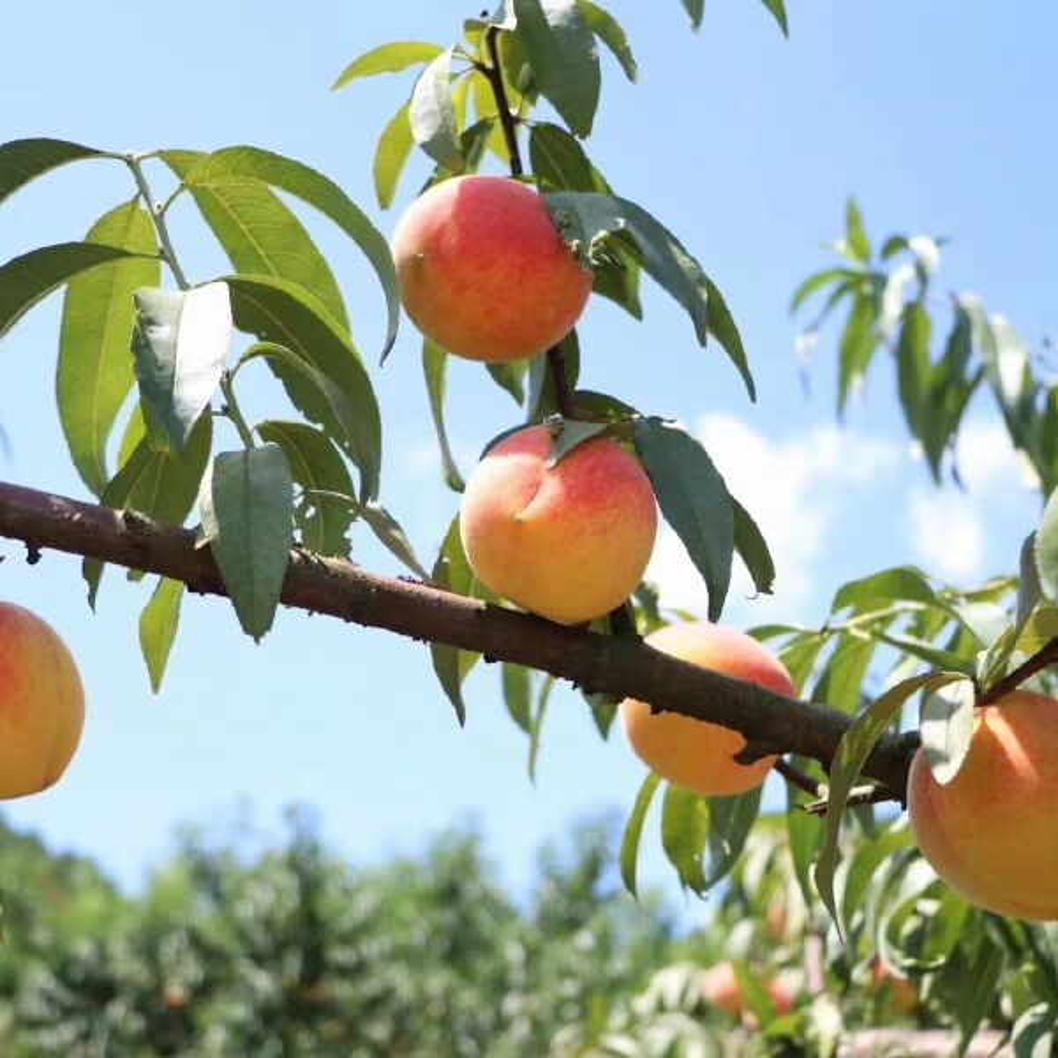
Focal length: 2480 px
camera-to-pixel column 480, row 342 distance:
87.8 centimetres.
the red blushed peach @ column 487, row 270 to the green leaf @ column 103, row 339 dist:
14.4 centimetres.
real distance pixel column 318, row 512 to pixel column 290, row 314:
7.4 centimetres.
pixel column 480, row 342 to pixel column 556, row 526 straight line:
9.8 centimetres.
